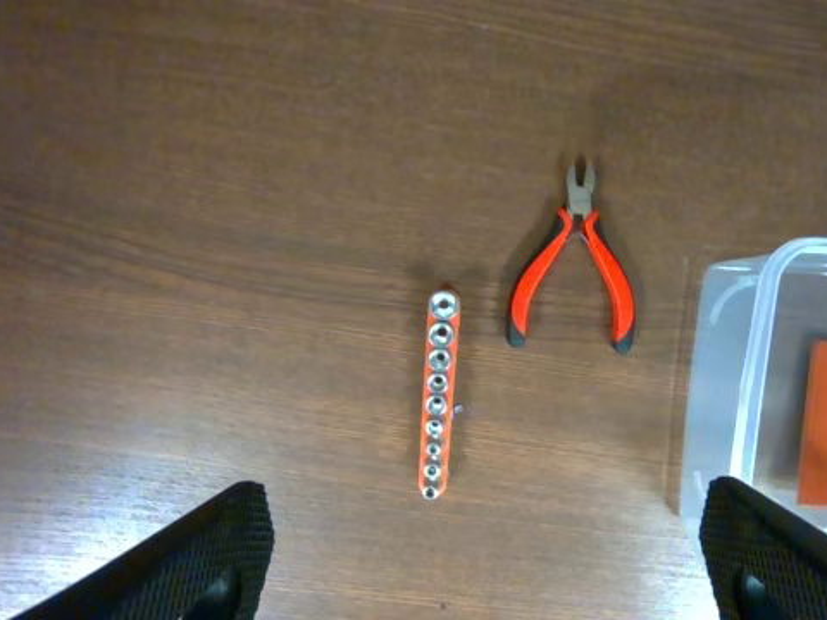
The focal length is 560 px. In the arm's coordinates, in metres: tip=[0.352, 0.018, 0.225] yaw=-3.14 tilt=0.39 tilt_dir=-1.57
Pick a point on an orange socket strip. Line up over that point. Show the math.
Orange socket strip: at (441, 341)
Where the gripper would land: (488, 343)
Gap right in the image ≈ -0.026 m
Gap up in the image ≈ 0.002 m
Image right, in the arm's axes = (cos(yaw), sin(yaw)) = (cos(-3.14), sin(-3.14)) = (-1.000, -0.002)
Image up, in the arm's axes = (-sin(yaw), cos(yaw)) = (0.002, -1.000)
Move = gap right * image right + gap up * image up = -0.026 * (-1.000, -0.002) + 0.002 * (0.002, -1.000) = (0.026, -0.002) m
Target = tip + move = (0.352, 0.018) + (0.026, -0.002) = (0.378, 0.016) m
Distance to move = sqrt(0.026^2 + (-0.002)^2) = 0.026 m
Lined up before the move (within 0.02 m)? 0.026 >= 0.02, so no
